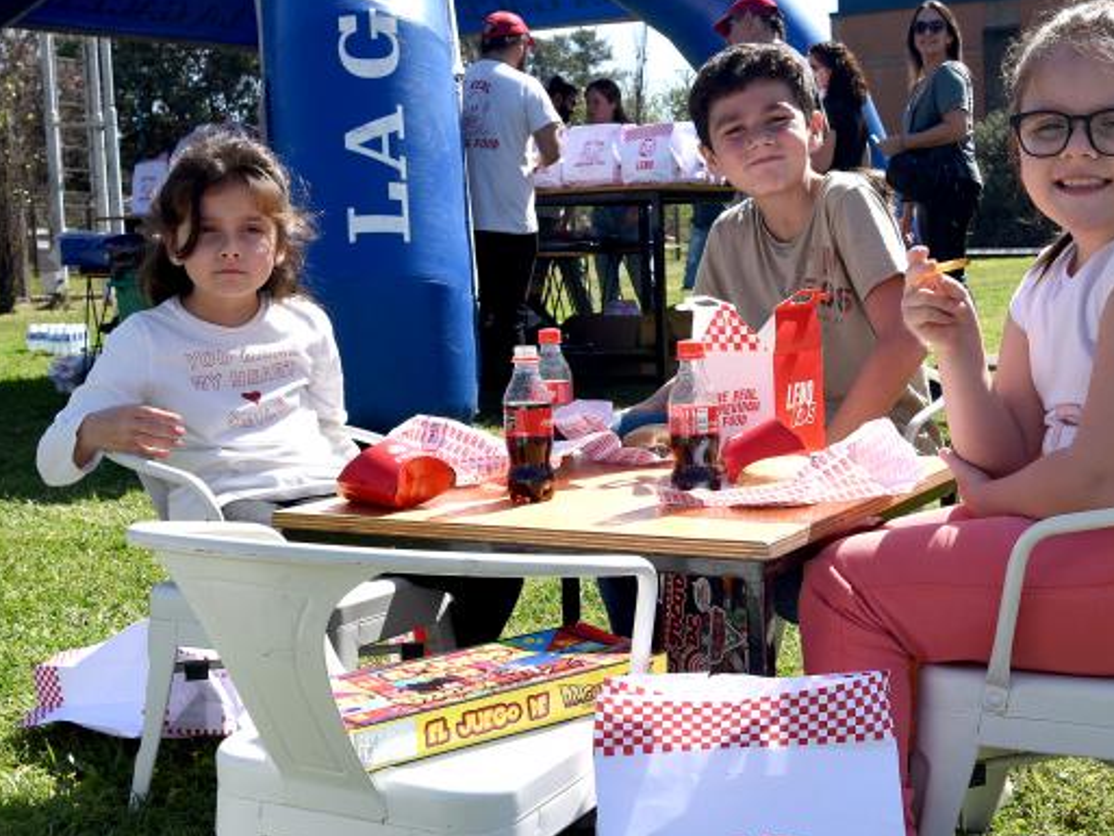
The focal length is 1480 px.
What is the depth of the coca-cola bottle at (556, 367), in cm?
299.2
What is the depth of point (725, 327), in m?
2.72
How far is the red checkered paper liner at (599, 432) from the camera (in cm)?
306.6
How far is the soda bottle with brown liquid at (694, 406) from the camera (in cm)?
262.5
